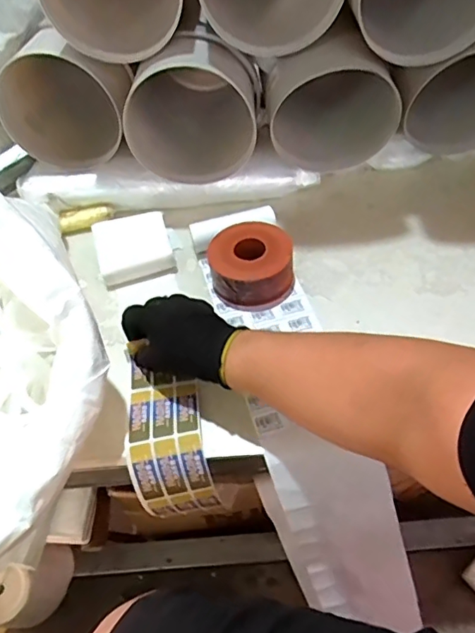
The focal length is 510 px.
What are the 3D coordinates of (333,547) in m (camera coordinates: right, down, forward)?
(0.101, 0.244, 0.534)

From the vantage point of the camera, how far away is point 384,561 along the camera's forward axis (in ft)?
1.815

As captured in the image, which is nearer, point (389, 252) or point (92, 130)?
point (389, 252)

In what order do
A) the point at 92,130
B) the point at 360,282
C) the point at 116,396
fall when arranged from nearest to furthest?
the point at 116,396
the point at 360,282
the point at 92,130

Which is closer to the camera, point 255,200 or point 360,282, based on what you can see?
point 360,282

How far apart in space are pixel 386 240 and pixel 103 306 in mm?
368

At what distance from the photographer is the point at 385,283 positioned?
23.84 inches

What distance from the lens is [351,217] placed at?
2.292 feet

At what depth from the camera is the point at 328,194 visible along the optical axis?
0.715 m

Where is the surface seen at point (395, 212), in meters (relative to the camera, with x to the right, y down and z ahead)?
(0.213, -0.141, 0.686)

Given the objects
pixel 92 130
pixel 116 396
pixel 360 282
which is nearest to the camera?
pixel 116 396

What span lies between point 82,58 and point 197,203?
222mm

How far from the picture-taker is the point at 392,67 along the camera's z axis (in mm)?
601

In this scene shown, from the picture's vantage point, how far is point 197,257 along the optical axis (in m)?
0.669

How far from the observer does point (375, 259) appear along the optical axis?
627 mm

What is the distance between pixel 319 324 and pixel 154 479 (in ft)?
0.797

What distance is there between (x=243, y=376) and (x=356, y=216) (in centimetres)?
35.6

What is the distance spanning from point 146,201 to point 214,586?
61.7cm

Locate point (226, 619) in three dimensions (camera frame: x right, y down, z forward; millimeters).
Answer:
(-9, 244, 409)

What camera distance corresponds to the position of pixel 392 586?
1.870 ft

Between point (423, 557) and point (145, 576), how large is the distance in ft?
1.493

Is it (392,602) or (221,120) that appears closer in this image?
(392,602)

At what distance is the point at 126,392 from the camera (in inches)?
21.36
